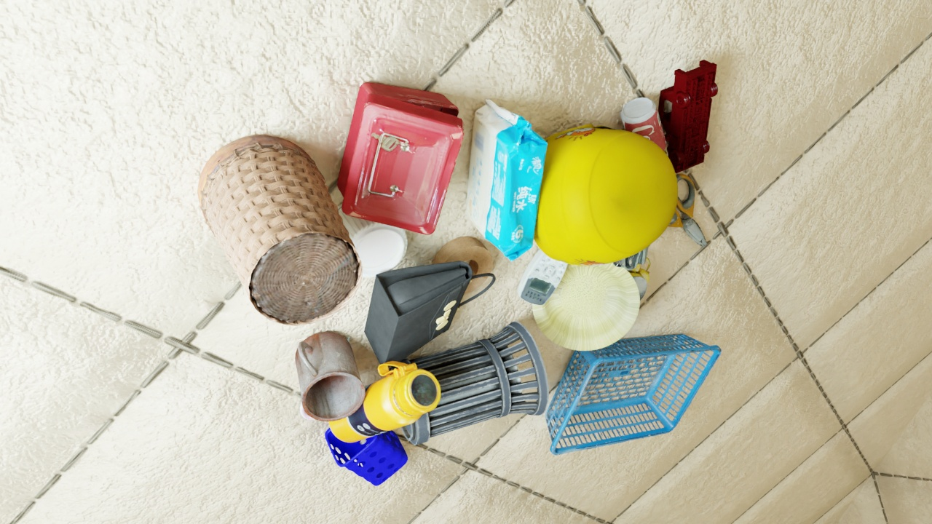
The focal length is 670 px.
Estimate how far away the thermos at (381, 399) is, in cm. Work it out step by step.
Edge pixels: (334, 436), (430, 372)
Actual span parallel to the image plane ~ 17.3 cm
Span in the image = sqrt((430 - 334)**2 + (436 - 372)**2) = 115 px
Distance = focal length * actual span / span in the image = 670 * 17.3 / 115 = 100.8 cm
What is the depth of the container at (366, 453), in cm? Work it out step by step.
Edge pixels: (332, 455), (407, 458)
Actual span parallel to the image plane ~ 13.0 cm
Span in the image = sqrt((407 - 332)**2 + (458 - 455)**2) = 75 px
Distance = focal length * actual span / span in the image = 670 * 13.0 / 75 = 116.1 cm
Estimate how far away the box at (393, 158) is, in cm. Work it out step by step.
Edge pixels: (416, 89), (383, 223)
Actual span parallel to the image plane ~ 17.5 cm
Span in the image = sqrt((416 - 383)**2 + (223 - 89)**2) = 138 px
Distance = focal length * actual span / span in the image = 670 * 17.5 / 138 = 85.0 cm
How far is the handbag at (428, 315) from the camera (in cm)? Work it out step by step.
Edge pixels: (375, 355), (494, 275)
Actual span parallel to the image plane ~ 21.5 cm
Span in the image = sqrt((494 - 375)**2 + (355 - 275)**2) = 143 px
Distance = focal length * actual span / span in the image = 670 * 21.5 / 143 = 100.7 cm
